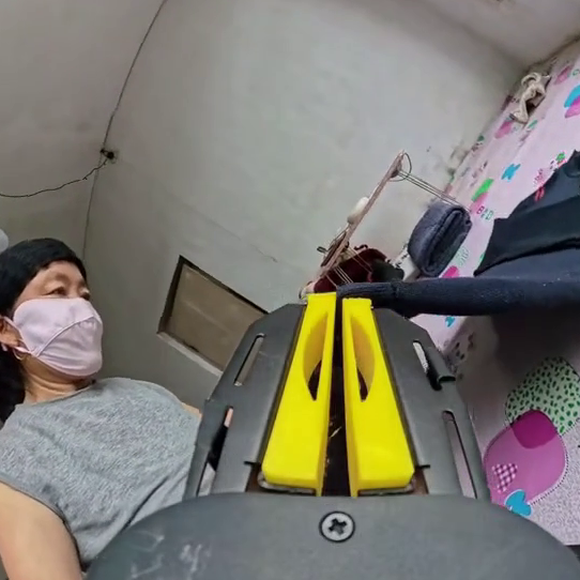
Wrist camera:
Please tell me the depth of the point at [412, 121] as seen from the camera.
About 214.1 centimeters
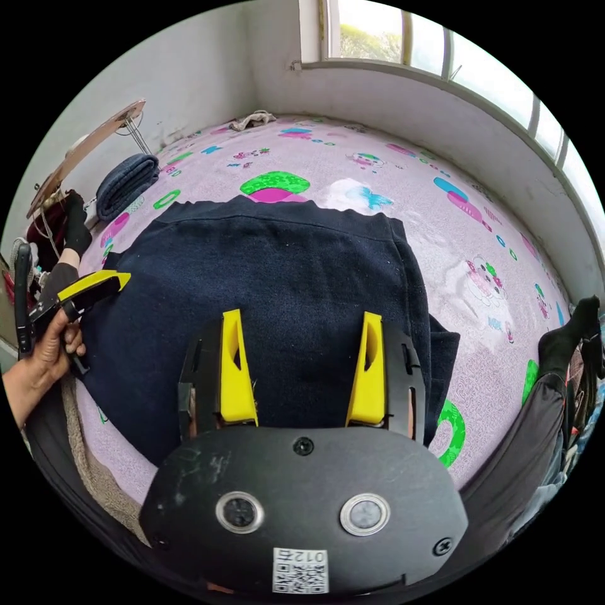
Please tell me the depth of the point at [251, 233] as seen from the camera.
About 46.5 centimeters
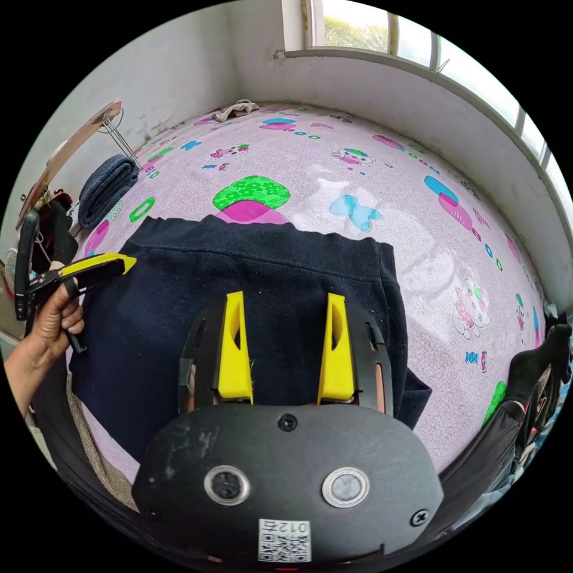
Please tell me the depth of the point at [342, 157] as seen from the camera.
About 71.0 centimeters
